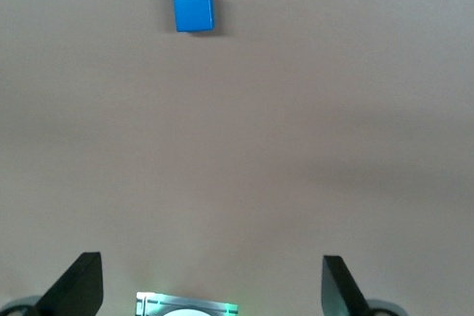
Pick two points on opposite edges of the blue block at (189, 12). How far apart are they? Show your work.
Actual span ≈ 5.3 cm
Opposite edges: (174, 13), (213, 11)
Span in the image = √((213 - 174)² + (13 - 11)²) = 39 px
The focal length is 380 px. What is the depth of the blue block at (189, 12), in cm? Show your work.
Distance = focal length · actual span / span in the image = 380 · 5.3 / 39 = 51.6 cm
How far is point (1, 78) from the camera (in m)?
0.582
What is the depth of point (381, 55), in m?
0.568
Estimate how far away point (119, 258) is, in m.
0.686
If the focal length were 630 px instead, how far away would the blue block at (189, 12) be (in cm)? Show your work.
Distance = focal length · actual span / span in the image = 630 · 5.3 / 39 = 85.6 cm
